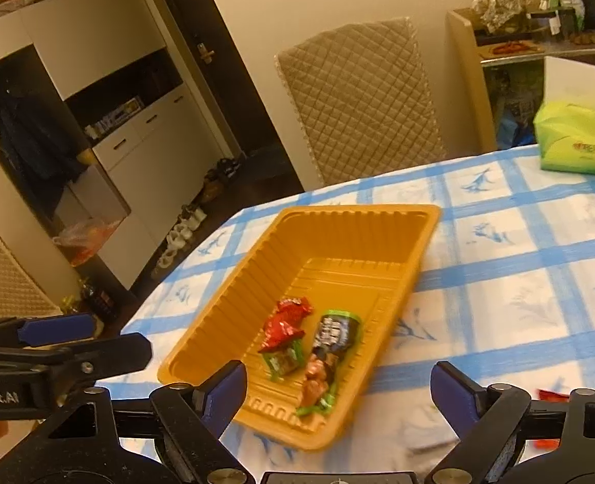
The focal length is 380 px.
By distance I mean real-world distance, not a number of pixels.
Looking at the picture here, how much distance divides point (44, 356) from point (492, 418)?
0.169 metres

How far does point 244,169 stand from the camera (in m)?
3.154

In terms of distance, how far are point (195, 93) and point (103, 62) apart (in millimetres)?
934

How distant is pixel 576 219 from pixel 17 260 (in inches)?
85.65

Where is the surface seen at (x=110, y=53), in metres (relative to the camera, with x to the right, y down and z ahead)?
(-1.327, -1.327, 2.222)

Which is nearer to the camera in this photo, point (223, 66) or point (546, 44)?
point (546, 44)

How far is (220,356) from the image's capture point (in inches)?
15.78

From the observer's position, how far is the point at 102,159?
2.104 metres

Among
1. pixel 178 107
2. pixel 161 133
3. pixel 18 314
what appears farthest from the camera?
pixel 178 107

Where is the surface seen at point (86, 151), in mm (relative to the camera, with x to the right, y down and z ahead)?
(-1286, -563, 2036)

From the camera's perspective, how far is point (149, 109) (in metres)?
2.520

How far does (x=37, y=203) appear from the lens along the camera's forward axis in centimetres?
188.7

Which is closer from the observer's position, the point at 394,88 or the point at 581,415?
the point at 581,415

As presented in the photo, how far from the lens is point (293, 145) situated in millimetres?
1488

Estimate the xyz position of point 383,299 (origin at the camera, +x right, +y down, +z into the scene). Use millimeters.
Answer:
(91, 61, 396)

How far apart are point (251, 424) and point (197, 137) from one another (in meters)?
2.999

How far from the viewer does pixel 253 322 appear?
436mm

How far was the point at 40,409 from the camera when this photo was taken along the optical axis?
0.123 m

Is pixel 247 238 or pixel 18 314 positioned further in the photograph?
pixel 18 314

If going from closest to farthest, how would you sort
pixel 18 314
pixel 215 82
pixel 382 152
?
1. pixel 382 152
2. pixel 18 314
3. pixel 215 82

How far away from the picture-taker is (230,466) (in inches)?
2.33

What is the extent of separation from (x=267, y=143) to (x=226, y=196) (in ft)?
2.291

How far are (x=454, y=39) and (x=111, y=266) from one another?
2056 millimetres
